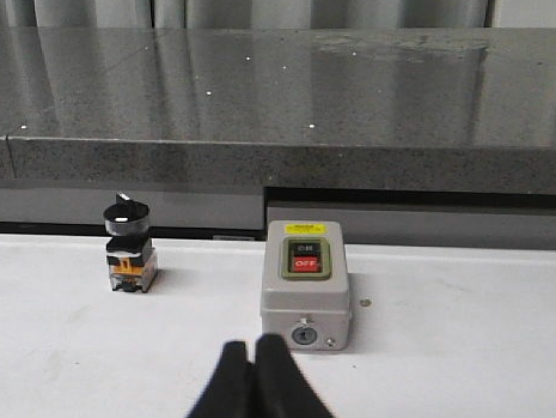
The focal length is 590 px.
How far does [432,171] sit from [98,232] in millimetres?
305

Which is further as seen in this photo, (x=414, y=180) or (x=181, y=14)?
(x=181, y=14)

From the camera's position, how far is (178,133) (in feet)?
1.686

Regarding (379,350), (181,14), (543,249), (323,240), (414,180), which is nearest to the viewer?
(379,350)

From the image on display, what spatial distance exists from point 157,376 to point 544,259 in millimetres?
339

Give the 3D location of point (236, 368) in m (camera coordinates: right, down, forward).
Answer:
(-0.007, 0.026, 0.097)

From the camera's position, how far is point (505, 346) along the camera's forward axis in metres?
0.406

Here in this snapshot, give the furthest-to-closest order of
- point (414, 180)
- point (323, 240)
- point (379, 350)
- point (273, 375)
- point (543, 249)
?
1. point (543, 249)
2. point (414, 180)
3. point (323, 240)
4. point (379, 350)
5. point (273, 375)

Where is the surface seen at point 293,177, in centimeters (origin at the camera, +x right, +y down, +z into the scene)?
(1.3, -2.6, 49.9)

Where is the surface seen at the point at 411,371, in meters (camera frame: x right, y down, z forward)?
(0.086, 0.104, 0.382)

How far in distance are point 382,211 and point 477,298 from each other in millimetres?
110

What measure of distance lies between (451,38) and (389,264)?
0.560 m

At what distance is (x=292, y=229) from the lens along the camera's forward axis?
0.447 meters

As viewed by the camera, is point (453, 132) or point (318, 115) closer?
point (453, 132)

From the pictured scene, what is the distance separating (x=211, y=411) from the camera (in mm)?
84

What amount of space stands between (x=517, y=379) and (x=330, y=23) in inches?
34.44

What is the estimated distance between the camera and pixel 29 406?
34.8 centimetres

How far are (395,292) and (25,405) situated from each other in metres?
0.275

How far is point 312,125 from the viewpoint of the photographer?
0.537 m

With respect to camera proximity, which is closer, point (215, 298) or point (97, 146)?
point (215, 298)

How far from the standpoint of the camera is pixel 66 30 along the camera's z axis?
104.3 cm

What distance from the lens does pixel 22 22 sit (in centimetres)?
110.0

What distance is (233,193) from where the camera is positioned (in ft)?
1.717
